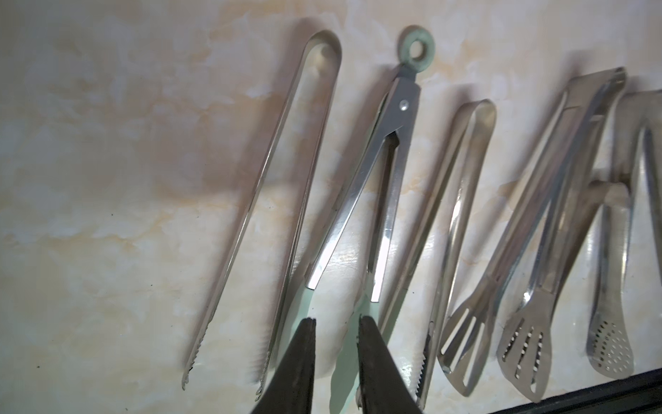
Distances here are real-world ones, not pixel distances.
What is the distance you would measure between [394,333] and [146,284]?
19.2 cm

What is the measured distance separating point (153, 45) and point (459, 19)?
18.8 centimetres

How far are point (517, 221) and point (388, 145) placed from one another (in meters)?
0.12

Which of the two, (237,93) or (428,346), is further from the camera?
(428,346)

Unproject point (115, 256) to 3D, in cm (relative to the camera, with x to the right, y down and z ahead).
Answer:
(-14.2, 3.0, 16.0)

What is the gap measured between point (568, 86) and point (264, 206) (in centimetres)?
23.8

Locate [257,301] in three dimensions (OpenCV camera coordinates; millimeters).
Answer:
(-54, 65, 181)

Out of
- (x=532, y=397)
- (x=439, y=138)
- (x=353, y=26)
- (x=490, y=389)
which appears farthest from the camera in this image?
(x=490, y=389)

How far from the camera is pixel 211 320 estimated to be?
0.18 m

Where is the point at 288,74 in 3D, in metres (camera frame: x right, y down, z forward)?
(-0.026, -0.077, 0.145)

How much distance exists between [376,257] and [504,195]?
0.390ft

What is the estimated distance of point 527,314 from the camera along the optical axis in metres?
0.21

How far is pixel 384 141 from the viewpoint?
147mm

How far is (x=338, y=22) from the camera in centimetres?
14.1

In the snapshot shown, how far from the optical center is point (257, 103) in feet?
0.48

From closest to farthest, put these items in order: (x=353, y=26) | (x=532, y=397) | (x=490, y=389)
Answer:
1. (x=353, y=26)
2. (x=532, y=397)
3. (x=490, y=389)

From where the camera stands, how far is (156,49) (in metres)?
0.13

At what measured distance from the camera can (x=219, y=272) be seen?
0.564ft

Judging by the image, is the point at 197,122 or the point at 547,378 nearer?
the point at 197,122

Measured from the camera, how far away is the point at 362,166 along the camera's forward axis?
149mm

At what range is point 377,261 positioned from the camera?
0.539ft

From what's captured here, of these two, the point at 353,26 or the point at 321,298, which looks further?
the point at 321,298

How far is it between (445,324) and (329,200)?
143 millimetres
